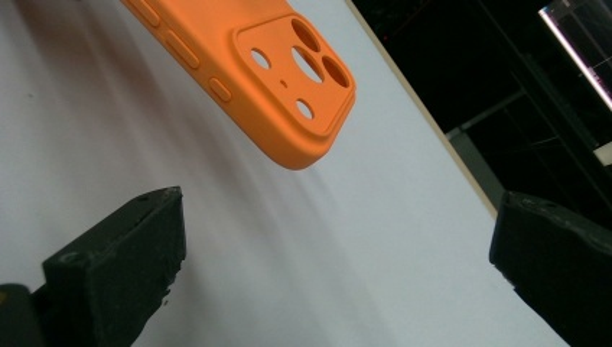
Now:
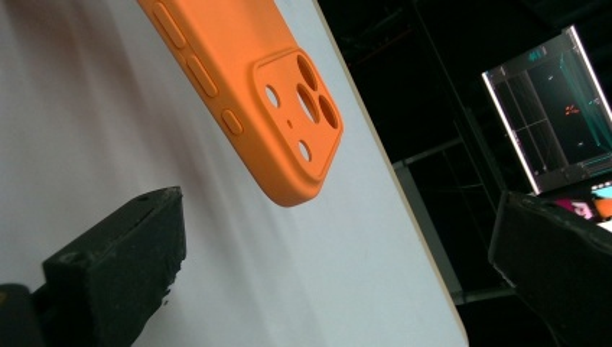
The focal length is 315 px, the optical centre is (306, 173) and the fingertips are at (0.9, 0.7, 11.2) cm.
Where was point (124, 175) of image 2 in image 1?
[155, 171]
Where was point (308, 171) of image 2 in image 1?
[309, 128]
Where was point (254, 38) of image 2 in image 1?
[235, 6]
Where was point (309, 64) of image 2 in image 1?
[308, 27]
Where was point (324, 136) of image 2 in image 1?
[330, 94]
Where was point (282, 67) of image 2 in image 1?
[272, 31]
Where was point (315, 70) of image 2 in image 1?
[316, 32]
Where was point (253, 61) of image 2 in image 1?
[234, 27]
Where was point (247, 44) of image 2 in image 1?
[226, 11]
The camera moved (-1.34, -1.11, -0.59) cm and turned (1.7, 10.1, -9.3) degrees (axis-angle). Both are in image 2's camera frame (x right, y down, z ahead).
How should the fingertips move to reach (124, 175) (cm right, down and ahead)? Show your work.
In image 1: (155, 171)
Lens distortion: small
Without the rotation = (155, 171) rotated by (-1.7, -10.1, 9.3) degrees = (82, 149)
Parallax in x = 82 − 124 = -42 px
Pixels from centre = 82 − 306 = -224 px
Depth = (focal length × move right − pixels from centre × move ahead) ÷ parallax = (315 × (-1.34) − (-224) × (-0.59)) ÷ (-42) = (-422.1 − 132.16) ÷ (-42) = -554.26 ÷ (-42) = 13.2 cm
Right of the camera = (x − centre x) × depth ÷ focal length = (124 − 306) × 13.2 ÷ 315 = -7.6 cm
Down from the camera = (y − centre y) × depth ÷ focal length = (175 − 173) × 13.2 ÷ 315 = 0.1 cm
From the fingertips = (right, down, depth) − fingertips = (-7.6, 0.1, 13.2) − (0.9, 0.7, 11.2) = (-8.5, -0.6, 2.0) cm
Between the fingers? no
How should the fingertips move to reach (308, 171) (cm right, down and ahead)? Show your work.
In image 1: (309, 128)
Lens distortion: small
Without the rotation = (309, 128) rotated by (-1.7, -10.1, 9.3) degrees = (260, 134)
Parallax in x = 260 − 308 = -48 px
Pixels from centre = 260 − 306 = -46 px
Depth = (focal length × move right − pixels from centre × move ahead) ÷ parallax = (315 × (-1.34) − (-46) × (-0.59)) ÷ (-48) = (-422.1 − 27.14) ÷ (-48) = -449.24 ÷ (-48) = 9.4 cm
Right of the camera = (x − centre x) × depth ÷ focal length = (308 − 306) × 9.4 ÷ 315 = 0.1 cm
Down from the camera = (y − centre y) × depth ÷ focal length = (171 − 173) × 9.4 ÷ 315 = -0.1 cm
From the fingertips = (right, down, depth) − fingertips = (0.1, -0.1, 9.4) − (0.9, 0.7, 11.2) = (-0.8, -0.8, -1.8) cm
Between the fingers? maybe
